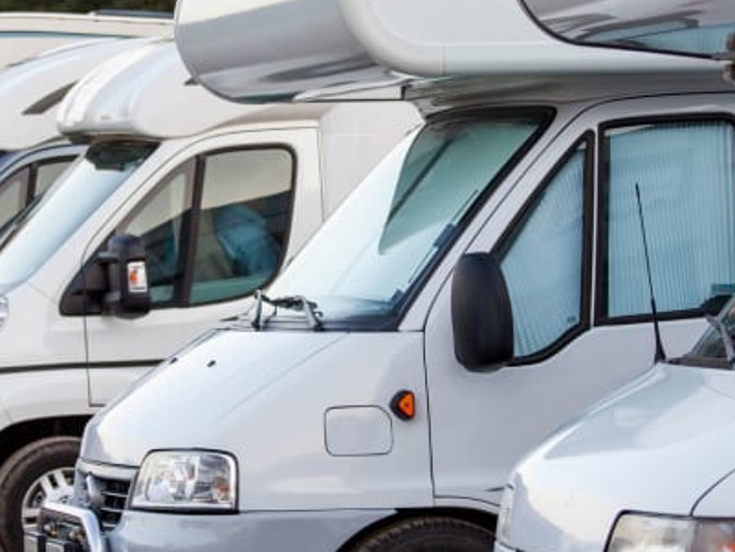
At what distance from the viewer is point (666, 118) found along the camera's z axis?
8566 mm

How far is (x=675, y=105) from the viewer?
858cm

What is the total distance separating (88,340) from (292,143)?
115 cm

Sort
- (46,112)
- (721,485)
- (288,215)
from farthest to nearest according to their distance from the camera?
(46,112) > (288,215) > (721,485)

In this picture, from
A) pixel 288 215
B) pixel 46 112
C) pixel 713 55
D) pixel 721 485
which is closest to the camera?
pixel 721 485

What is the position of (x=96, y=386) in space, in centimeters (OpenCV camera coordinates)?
(-110, 45, 1159)

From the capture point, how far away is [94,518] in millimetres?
8450

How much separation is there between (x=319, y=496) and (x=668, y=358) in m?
1.14

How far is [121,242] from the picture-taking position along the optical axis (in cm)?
1096

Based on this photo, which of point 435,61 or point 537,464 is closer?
point 537,464

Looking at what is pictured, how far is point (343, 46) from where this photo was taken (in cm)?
841

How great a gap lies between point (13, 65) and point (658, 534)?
10034 millimetres

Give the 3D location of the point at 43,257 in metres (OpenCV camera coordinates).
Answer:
(-1.33, -0.08, 11.73)

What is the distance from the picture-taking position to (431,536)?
8.19 meters

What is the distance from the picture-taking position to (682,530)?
5.99 m

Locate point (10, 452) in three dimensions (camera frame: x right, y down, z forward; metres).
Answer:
(-1.49, 0.73, 11.86)

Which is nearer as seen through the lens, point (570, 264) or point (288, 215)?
point (570, 264)

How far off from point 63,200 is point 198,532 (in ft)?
13.5

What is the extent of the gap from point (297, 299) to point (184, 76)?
10.4ft

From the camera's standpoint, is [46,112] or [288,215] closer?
[288,215]

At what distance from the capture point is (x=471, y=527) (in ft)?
27.1

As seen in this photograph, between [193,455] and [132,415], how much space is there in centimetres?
43

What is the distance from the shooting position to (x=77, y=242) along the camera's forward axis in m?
11.6
